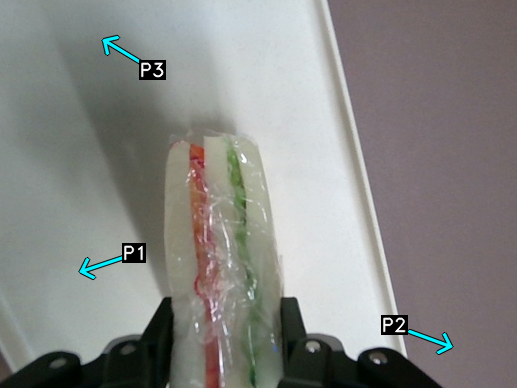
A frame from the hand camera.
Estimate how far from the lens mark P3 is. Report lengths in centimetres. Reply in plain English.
Measured from the camera, mark P3 is 21.3 cm away.
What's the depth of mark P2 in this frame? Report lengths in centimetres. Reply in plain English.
Mark P2 sits 28.4 cm from the camera.
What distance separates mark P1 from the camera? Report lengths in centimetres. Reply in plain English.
The depth of mark P1 is 24.8 cm.
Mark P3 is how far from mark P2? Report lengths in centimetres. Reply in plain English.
The actual distance between mark P2 and mark P3 is close to 32.7 cm.
